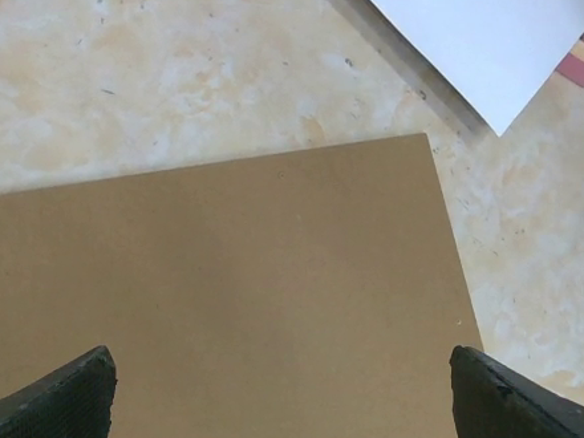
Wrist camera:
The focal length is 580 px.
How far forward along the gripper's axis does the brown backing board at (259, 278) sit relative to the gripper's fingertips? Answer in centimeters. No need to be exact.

14 centimeters

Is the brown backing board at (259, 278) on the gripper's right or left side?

Left

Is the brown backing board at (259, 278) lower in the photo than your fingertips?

No

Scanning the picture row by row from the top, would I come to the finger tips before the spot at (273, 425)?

Yes

